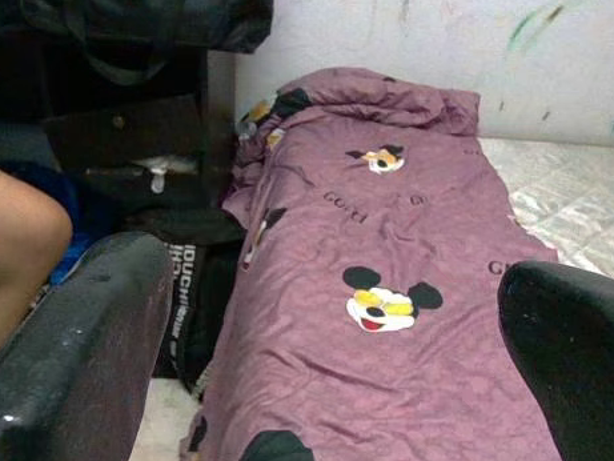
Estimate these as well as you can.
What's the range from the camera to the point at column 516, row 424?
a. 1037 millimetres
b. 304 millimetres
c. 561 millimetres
c. 561 millimetres
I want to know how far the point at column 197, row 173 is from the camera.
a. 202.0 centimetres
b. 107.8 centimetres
b. 107.8 centimetres
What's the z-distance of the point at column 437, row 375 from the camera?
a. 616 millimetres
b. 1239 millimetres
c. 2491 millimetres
a. 616 millimetres
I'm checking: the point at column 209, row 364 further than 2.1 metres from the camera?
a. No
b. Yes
a. No
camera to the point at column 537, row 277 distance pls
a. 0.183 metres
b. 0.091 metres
b. 0.091 metres
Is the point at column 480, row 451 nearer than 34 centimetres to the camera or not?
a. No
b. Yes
a. No
